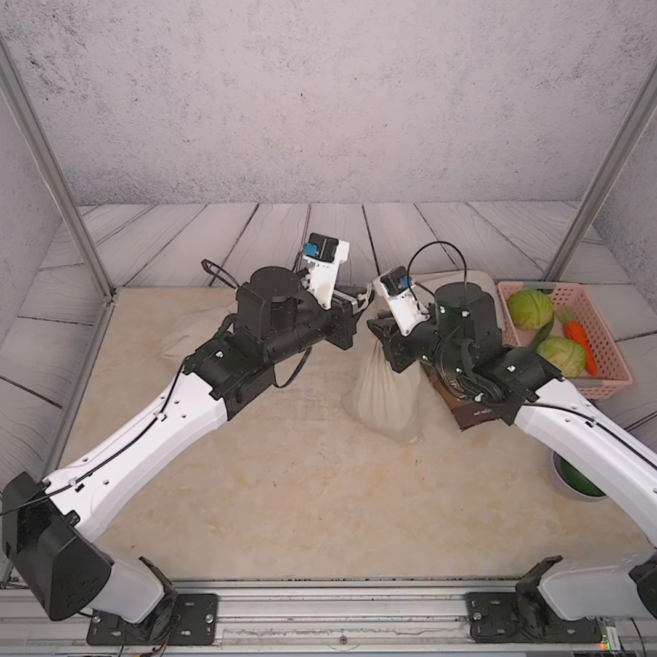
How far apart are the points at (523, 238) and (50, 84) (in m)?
1.098
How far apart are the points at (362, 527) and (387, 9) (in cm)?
91.0
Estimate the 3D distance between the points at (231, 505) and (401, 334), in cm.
47.6
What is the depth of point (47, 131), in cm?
94.9
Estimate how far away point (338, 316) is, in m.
0.593
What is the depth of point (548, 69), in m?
0.865
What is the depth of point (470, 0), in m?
0.784
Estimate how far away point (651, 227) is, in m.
0.906
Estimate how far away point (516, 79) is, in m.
0.877
